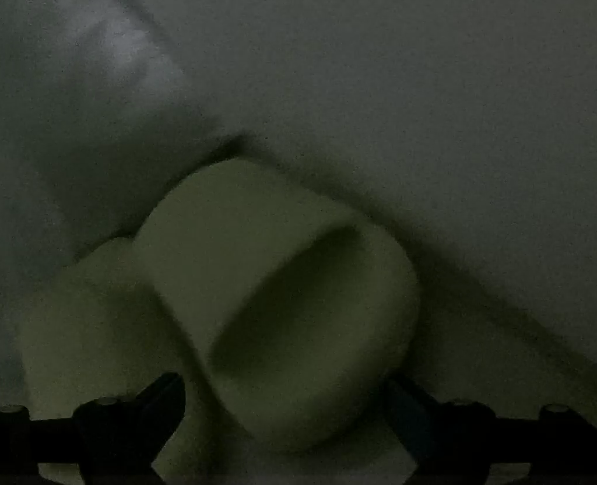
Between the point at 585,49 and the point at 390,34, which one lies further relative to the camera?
the point at 390,34

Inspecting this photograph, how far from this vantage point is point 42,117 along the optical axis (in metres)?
0.240

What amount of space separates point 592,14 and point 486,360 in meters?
0.155

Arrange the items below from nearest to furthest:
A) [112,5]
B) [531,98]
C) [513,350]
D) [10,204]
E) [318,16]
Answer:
[531,98]
[318,16]
[513,350]
[112,5]
[10,204]

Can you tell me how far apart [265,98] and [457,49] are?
132 mm

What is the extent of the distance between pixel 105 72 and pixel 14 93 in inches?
2.61

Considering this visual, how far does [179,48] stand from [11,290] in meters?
0.241

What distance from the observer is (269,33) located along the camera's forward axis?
16.8 cm

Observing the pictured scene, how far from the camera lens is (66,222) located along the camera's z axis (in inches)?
11.54

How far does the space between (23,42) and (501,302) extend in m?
0.303

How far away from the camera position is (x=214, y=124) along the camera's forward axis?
0.276 metres

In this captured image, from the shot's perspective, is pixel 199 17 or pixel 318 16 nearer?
pixel 318 16

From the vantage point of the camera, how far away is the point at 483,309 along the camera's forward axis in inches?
7.73

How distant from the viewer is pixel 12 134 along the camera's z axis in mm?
245

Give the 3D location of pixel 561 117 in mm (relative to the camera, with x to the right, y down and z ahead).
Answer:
(69, -33, 95)

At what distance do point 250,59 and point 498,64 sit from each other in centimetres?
13.1

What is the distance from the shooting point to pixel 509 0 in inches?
3.18

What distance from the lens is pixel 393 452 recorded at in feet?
0.562

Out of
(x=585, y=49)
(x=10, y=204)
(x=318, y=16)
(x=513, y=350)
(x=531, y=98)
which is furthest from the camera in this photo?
(x=10, y=204)

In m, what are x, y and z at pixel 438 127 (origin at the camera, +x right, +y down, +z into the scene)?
(0.047, -0.039, 0.138)

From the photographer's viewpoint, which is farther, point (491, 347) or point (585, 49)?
point (491, 347)

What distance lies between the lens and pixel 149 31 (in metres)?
0.230

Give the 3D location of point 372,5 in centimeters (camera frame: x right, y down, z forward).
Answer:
(2.2, -7.1, 11.4)
